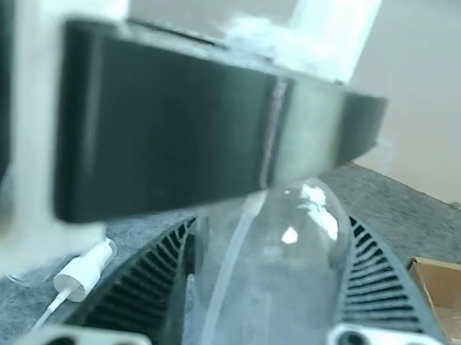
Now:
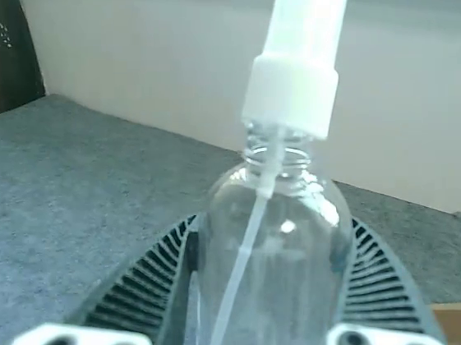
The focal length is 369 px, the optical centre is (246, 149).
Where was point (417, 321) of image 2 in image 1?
on the gripper
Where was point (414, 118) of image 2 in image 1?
[431, 100]
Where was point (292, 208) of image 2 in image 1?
moved
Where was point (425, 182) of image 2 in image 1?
[428, 168]
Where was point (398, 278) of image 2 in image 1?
on the gripper
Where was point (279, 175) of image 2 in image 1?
moved
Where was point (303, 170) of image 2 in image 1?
moved
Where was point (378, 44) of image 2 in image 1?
[411, 19]
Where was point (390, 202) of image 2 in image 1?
[390, 183]
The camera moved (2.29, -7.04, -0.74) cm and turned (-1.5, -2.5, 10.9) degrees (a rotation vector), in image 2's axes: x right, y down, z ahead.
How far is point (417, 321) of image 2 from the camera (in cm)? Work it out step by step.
In image 1: it moves with the camera, so can't triangulate
Depth: about 7.8 cm
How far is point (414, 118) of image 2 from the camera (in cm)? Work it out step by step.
In image 1: (431, 100)
Lens distortion: small
Without the rotation = (431, 100) rotated by (1.5, 2.5, -10.9) degrees = (439, 52)
Shift in y = 52 - 118 = -66 px
Pixels from centre = 52 - 149 = -97 px
Depth = (focal length * move down - pixels from centre * move ahead) / shift = (369 * (-7.04) - (-97) * (-0.74)) / (-66) = (-2597.76 - 71.78) / (-66) = -2669.54 / (-66) = 40.4 cm
